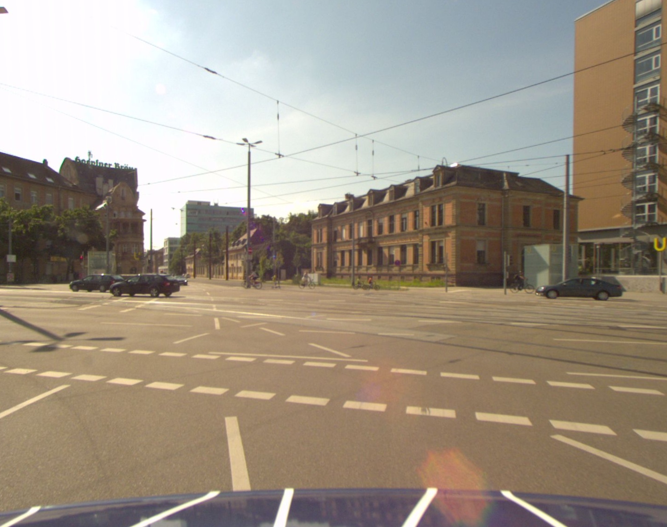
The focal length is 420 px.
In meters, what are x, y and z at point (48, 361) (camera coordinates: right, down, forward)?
(-5.43, 1.85, 7.42)

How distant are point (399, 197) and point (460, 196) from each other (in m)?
12.0

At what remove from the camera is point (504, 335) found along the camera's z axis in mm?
11561

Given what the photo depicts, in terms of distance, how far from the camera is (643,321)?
15.2 meters

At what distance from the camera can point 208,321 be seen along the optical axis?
1373 cm

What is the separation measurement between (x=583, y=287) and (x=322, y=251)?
50.3 meters

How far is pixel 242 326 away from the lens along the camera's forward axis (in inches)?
494

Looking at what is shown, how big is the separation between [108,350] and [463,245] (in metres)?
43.4

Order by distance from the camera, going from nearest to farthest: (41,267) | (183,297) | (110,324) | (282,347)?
1. (282,347)
2. (110,324)
3. (183,297)
4. (41,267)

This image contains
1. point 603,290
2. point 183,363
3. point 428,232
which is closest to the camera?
point 183,363

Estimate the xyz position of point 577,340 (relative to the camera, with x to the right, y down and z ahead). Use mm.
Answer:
(5846, 1895, 10961)

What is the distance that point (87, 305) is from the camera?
19.4m

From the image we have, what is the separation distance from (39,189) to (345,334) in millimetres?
70004

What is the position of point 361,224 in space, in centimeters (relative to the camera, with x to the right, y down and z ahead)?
(383, -589, 6562)

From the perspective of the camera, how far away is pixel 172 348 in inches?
347

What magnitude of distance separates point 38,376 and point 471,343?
8.83 meters

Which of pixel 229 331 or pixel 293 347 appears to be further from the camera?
pixel 229 331

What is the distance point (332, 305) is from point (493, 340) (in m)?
10.7

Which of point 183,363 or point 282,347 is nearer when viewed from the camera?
point 183,363

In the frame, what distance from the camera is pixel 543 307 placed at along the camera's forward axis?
20.4 meters

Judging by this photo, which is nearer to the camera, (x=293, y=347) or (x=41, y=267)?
(x=293, y=347)

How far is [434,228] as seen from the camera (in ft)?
164

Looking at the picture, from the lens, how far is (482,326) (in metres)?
13.5
